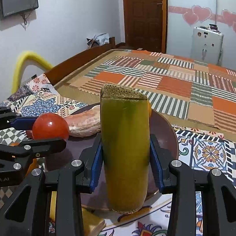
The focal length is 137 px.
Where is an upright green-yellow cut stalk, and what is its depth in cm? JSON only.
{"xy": [125, 152], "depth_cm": 8.6}
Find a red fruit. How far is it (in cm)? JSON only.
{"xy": [50, 127], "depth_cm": 13.5}
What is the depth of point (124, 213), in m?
0.10
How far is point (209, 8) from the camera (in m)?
1.20
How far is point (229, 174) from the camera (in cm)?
14.0
